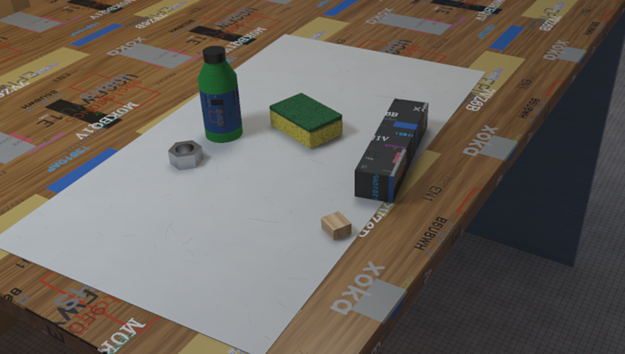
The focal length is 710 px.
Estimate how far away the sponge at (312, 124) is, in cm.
103.5
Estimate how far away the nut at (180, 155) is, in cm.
91.9
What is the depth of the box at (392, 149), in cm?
89.9
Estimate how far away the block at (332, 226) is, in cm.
78.9
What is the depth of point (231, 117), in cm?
96.3
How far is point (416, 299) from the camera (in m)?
1.681
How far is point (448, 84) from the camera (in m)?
1.099
